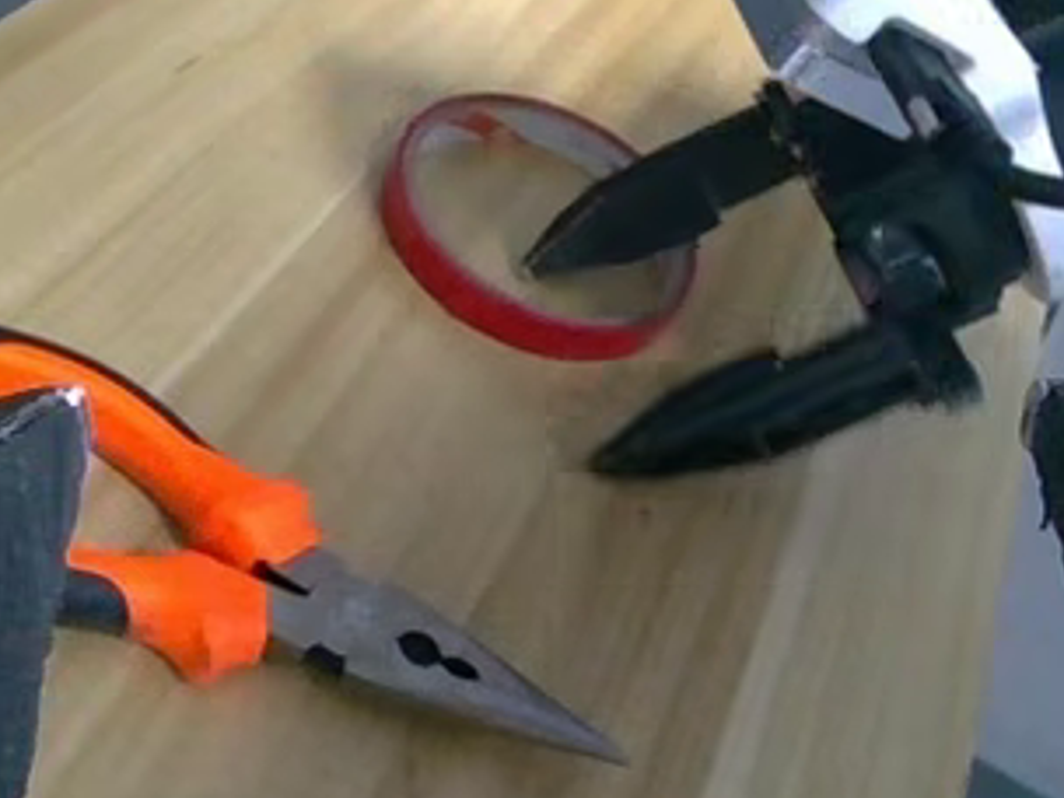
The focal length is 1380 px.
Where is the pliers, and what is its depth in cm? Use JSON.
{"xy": [250, 586], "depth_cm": 25.1}
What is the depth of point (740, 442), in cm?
30.4
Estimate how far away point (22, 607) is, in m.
0.091
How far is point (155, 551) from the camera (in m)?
0.262
